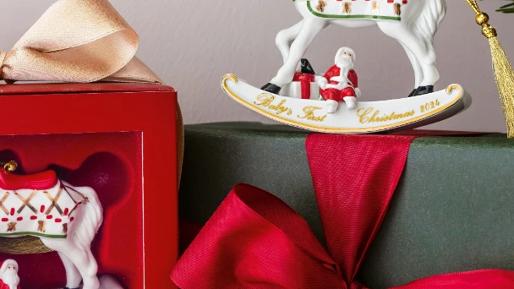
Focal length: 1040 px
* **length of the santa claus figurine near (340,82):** 2.4 cm
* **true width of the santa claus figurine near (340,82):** 1.4 cm
